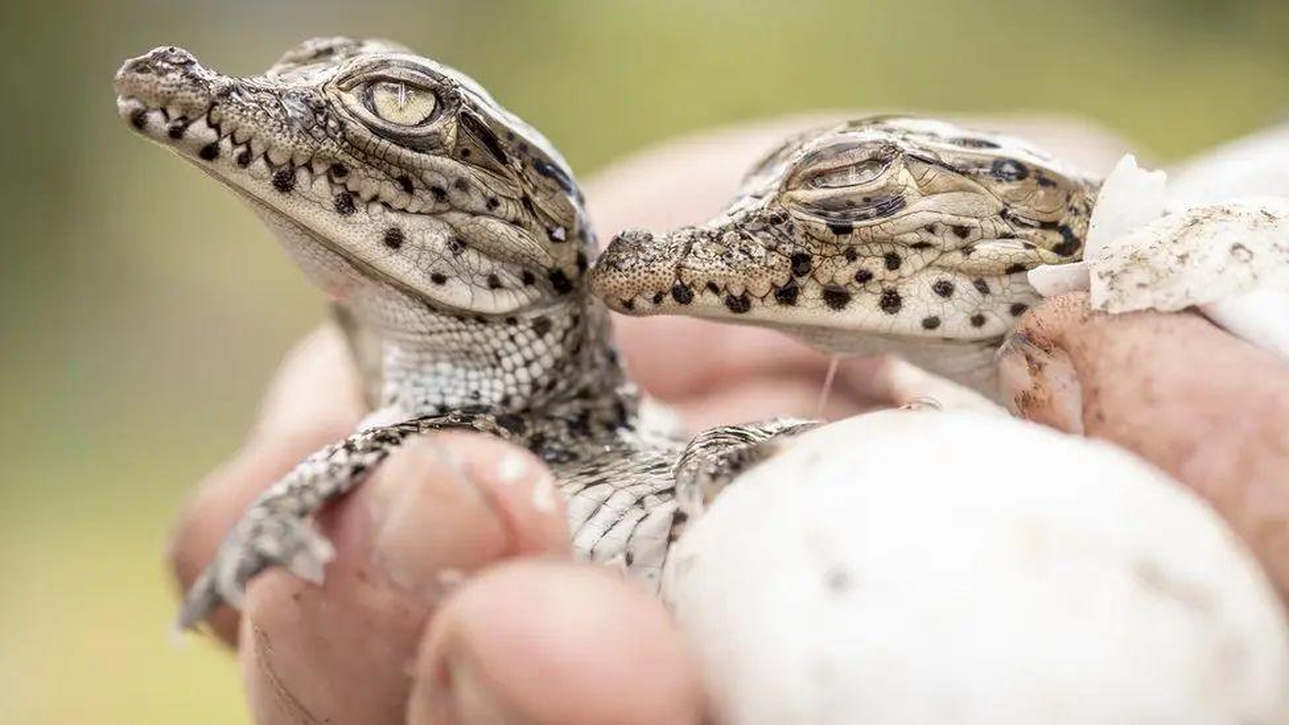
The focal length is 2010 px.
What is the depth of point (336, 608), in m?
0.142
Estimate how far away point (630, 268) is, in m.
0.161
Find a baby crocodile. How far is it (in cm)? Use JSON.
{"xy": [428, 287], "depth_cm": 16.5}
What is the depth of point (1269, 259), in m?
0.150
